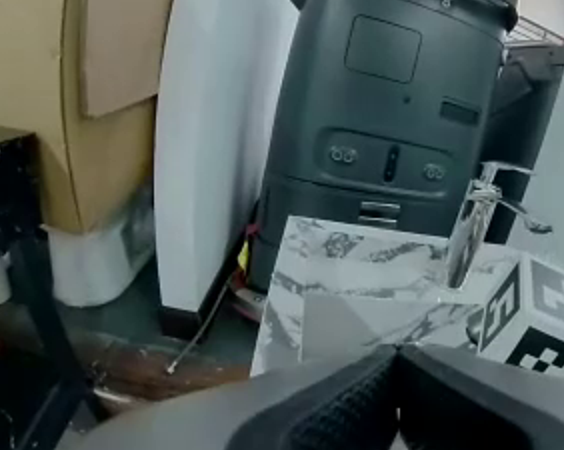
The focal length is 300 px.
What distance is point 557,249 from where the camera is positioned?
443 millimetres

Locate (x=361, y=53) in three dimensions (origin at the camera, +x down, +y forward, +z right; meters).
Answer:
(-0.371, 0.576, 0.147)

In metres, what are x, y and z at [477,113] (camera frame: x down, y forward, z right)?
(-0.283, 0.599, 0.461)

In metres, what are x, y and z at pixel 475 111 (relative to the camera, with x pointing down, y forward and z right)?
(-0.286, 0.597, 0.453)

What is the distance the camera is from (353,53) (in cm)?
58.0

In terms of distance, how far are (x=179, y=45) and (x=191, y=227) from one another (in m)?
0.374

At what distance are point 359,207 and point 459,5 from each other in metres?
0.544

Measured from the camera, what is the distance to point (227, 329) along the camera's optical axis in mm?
899

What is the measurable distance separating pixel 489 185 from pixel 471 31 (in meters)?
0.505

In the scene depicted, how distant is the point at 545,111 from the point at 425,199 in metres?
0.523

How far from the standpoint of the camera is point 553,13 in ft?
9.538

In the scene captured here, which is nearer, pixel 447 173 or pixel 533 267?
pixel 533 267

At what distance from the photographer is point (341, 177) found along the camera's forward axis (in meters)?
0.689

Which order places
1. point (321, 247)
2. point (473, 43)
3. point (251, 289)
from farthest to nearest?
point (251, 289) > point (473, 43) > point (321, 247)

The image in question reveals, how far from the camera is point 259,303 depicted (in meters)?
0.871

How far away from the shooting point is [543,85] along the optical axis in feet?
2.063

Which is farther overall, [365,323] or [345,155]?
[345,155]

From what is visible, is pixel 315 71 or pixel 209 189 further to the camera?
pixel 209 189

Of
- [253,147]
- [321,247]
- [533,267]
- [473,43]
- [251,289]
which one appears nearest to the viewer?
[533,267]

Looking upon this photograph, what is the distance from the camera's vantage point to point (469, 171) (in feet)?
2.163

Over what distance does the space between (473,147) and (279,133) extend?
491mm

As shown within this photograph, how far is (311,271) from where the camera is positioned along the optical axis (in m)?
0.373

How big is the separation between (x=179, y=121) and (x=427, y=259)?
1.759 feet
